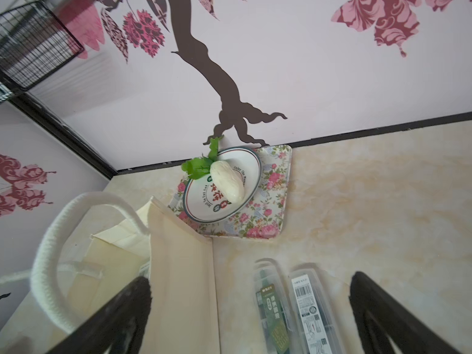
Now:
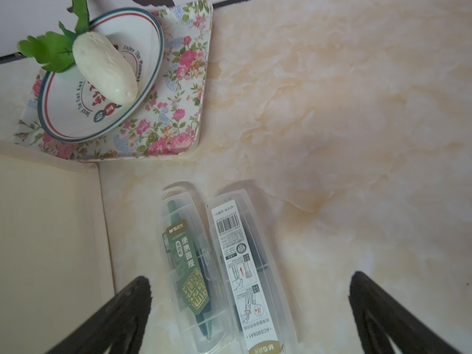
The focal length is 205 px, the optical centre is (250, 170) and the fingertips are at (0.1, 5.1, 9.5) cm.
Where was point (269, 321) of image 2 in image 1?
out of view
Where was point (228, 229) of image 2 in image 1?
[303, 294]
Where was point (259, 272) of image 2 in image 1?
[326, 329]
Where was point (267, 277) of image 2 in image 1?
[332, 334]
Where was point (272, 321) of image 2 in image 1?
out of view
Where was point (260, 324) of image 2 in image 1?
out of view
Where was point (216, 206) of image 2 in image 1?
[294, 277]
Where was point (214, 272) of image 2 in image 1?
[292, 325]
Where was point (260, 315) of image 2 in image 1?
out of view
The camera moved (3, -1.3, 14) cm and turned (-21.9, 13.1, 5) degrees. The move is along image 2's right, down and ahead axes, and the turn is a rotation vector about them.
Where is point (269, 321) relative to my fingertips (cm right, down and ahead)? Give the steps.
Match in image 1: out of view, so can't triangulate
Depth ≈ 15.5 cm
Right of the camera ≈ 1.5 cm
Down from the camera ≈ 10.7 cm
Offset = (right, down, depth) - fingertips = (1.5, 10.7, 15.5) - (0.1, 5.1, 9.5) = (1.4, 5.6, 6.0) cm
Would the fingertips close on that exact spot? no
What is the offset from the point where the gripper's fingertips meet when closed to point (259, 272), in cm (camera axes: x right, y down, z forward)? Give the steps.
Match in image 1: (326, 329)
Lens distortion: small, but non-square pixels can throw off triangulation
Depth ≈ 17.0 cm
Right of the camera ≈ 0.8 cm
Down from the camera ≈ 7.9 cm
Offset = (right, down, depth) - fingertips = (0.8, 7.9, 17.0) - (0.1, 5.1, 9.5) = (0.7, 2.8, 7.5) cm
Would the fingertips close on that exact spot? no
